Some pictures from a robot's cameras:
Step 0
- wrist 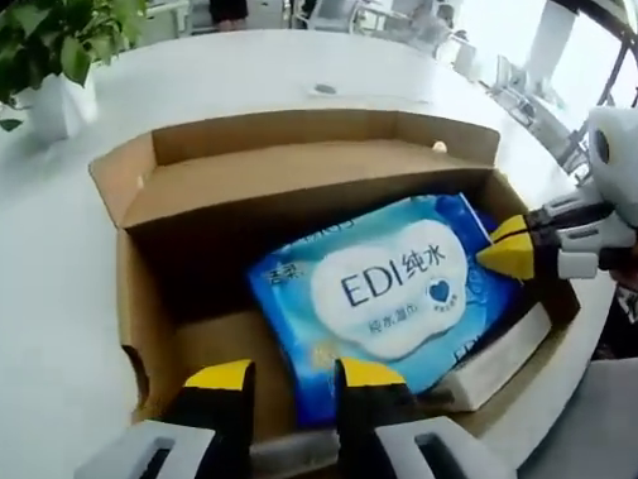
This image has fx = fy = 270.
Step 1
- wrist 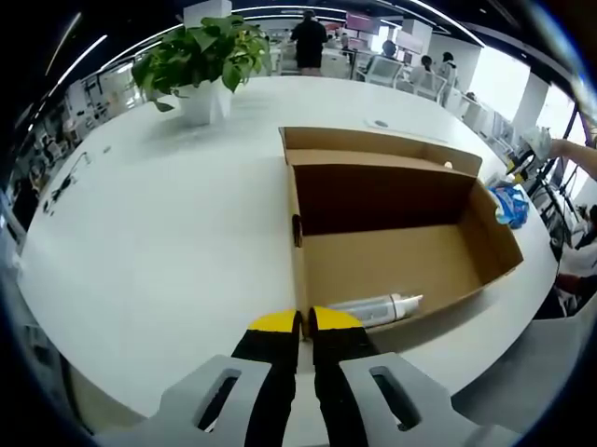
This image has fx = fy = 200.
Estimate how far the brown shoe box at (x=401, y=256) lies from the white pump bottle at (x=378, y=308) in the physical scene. 9.5 centimetres
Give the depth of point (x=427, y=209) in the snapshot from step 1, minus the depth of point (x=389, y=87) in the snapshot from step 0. -23.7 centimetres
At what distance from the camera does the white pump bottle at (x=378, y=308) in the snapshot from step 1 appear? 16.3 centimetres
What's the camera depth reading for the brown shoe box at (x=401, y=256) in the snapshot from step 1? 23.0 centimetres
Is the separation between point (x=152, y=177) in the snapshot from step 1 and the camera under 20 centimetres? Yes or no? no
